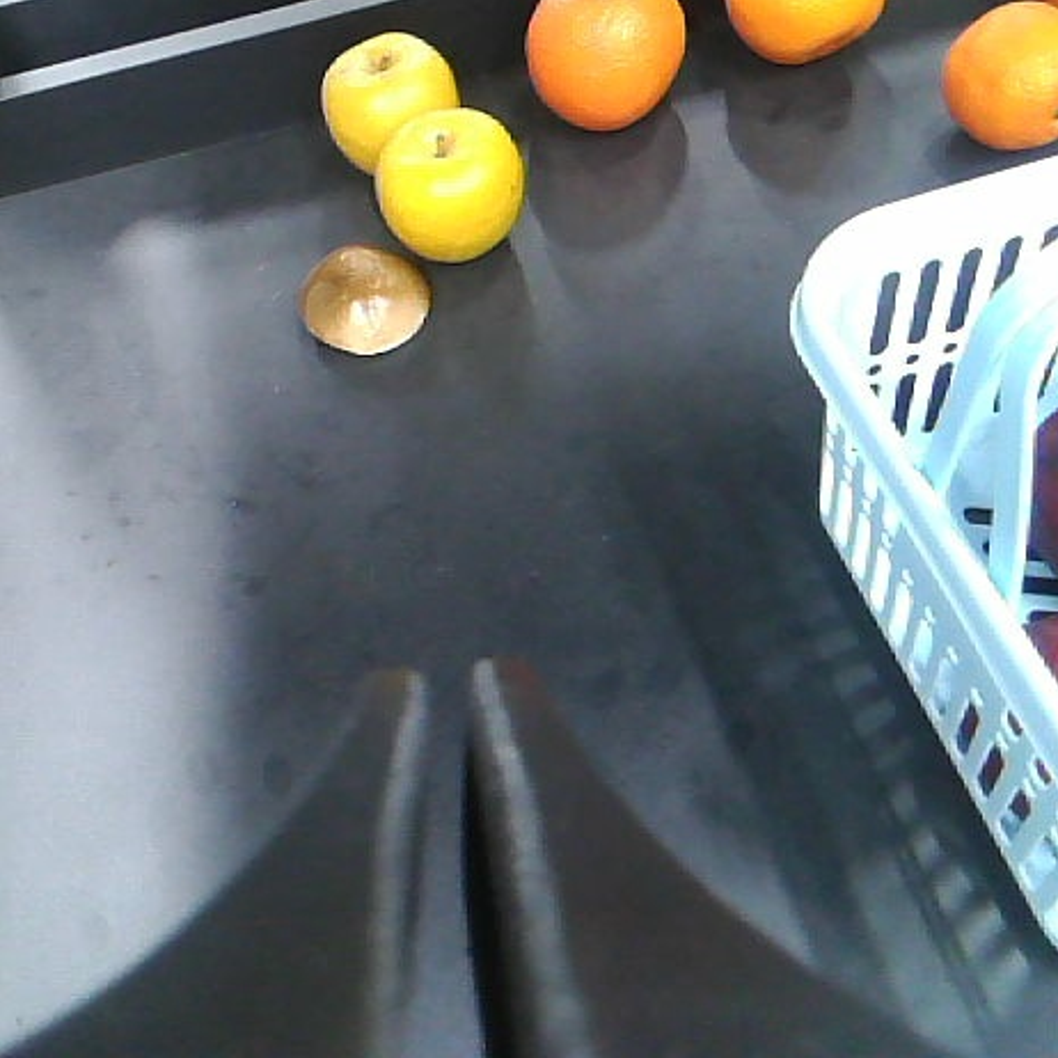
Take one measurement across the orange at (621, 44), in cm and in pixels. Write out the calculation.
Physical size: about 9.1 cm
Opposite edges: (527, 44), (685, 44)
Size in the image = 685 - 527 = 158 px
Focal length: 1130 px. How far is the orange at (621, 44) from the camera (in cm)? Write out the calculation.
Depth = focal length * physical size / size in the image = 1130 * 9.1 / 158 = 65.1 cm
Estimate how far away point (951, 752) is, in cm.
43.0
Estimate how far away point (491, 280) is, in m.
0.63
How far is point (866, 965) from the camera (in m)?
0.41
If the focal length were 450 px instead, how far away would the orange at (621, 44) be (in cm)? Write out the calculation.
Depth = focal length * physical size / size in the image = 450 * 9.1 / 158 = 25.9 cm
